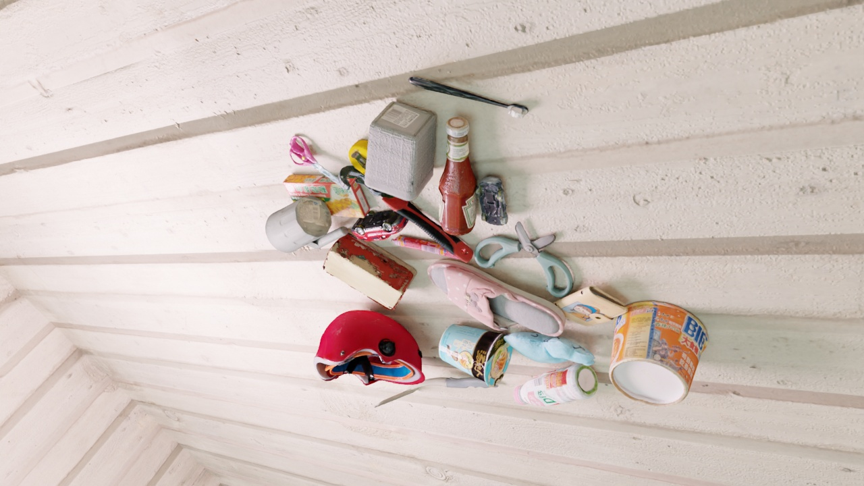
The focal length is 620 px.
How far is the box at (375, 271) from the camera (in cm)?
121.3
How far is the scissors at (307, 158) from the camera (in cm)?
109.3
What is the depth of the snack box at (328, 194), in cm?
114.5
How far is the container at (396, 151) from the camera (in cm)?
94.5
